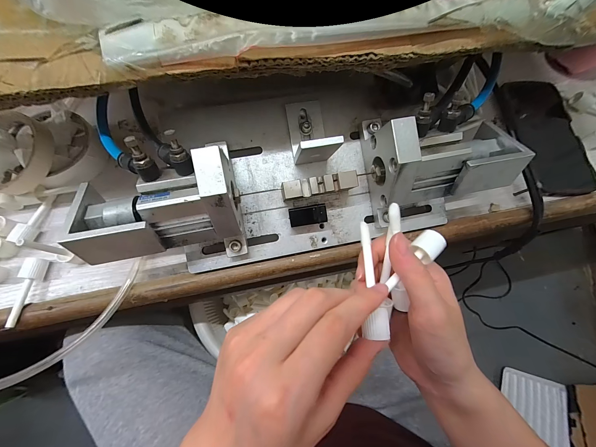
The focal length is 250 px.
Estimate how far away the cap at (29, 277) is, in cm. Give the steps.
Opposite edges: (40, 258), (5, 329)
True size ≈ 7.7 cm
Size in the image = sqrt((40 - 5)^2 + (329 - 258)^2) = 79 px
Distance from the camera = focal length * true size / size in the image = 250 * 7.7 / 79 = 24.4 cm
